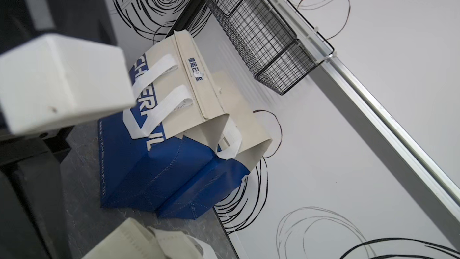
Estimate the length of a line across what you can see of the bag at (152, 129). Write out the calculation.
Real size ≈ 25.8 cm
Endpoints: (100, 175), (210, 78)
Apparent size = √((210 - 100)² + (175 - 78)²) = 147 px
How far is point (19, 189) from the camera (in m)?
0.11
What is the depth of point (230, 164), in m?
0.40
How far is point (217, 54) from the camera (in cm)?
67.5
